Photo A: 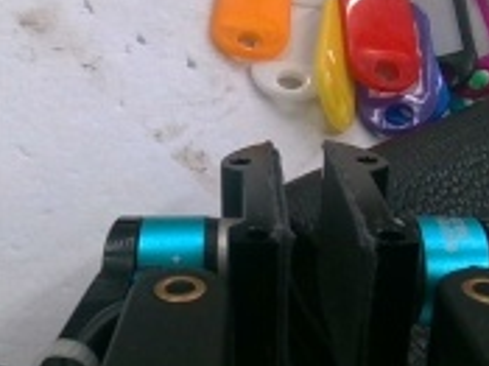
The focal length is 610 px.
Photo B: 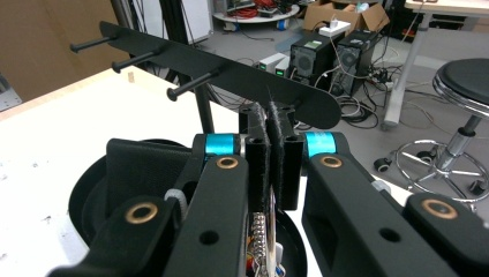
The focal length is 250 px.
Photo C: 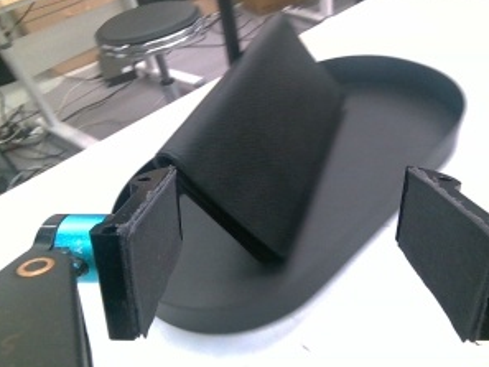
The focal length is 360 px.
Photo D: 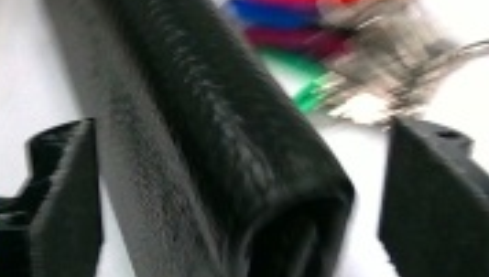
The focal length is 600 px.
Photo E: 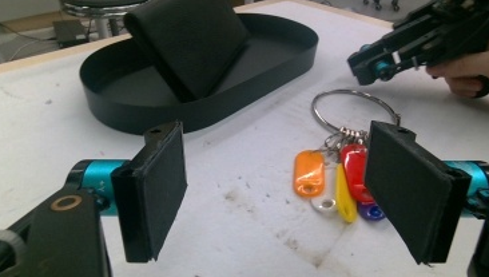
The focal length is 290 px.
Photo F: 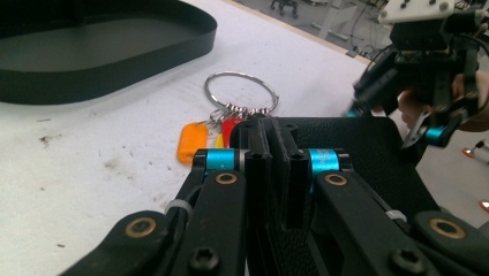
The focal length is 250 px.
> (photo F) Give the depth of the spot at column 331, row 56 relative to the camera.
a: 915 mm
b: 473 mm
b: 473 mm
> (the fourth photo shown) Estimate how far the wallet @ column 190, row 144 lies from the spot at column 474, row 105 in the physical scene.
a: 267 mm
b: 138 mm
b: 138 mm
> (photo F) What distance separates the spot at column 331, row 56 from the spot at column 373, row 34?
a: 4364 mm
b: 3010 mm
b: 3010 mm
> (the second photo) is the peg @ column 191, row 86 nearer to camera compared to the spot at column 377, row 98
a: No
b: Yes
b: Yes
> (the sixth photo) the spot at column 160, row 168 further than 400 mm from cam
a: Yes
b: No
b: No
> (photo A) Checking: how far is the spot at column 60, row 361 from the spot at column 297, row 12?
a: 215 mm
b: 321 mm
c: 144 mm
c: 144 mm
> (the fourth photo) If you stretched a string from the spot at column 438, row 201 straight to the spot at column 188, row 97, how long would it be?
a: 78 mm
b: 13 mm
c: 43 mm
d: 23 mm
c: 43 mm
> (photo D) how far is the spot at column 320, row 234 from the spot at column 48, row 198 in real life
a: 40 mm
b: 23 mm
a: 40 mm
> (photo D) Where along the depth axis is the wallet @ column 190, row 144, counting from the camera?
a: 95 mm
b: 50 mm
a: 95 mm
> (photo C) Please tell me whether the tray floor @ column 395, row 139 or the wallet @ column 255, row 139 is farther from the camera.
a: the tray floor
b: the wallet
a: the tray floor
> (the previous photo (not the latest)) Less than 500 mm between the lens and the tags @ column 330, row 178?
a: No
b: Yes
b: Yes
